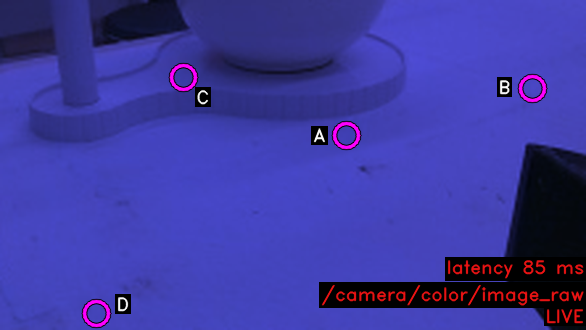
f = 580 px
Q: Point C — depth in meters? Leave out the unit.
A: 0.344
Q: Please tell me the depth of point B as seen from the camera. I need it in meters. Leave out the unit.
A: 0.393
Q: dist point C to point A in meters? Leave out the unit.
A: 0.106
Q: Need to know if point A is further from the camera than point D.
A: yep
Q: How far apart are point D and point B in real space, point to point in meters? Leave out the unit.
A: 0.315
